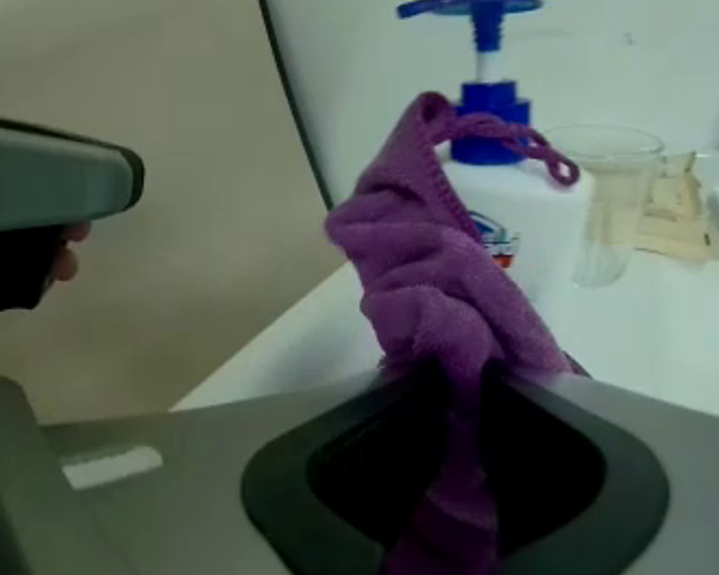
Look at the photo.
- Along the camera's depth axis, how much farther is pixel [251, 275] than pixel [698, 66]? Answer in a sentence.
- It's 39.2 centimeters deeper.
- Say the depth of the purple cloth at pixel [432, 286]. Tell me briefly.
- Depth: 10.8 centimeters.
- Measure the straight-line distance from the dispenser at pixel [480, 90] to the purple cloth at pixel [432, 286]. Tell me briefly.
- approx 7.4 centimeters
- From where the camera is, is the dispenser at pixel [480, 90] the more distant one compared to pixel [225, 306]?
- No
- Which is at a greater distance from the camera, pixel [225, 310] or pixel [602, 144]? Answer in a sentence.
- Pixel [225, 310] lies farther out.
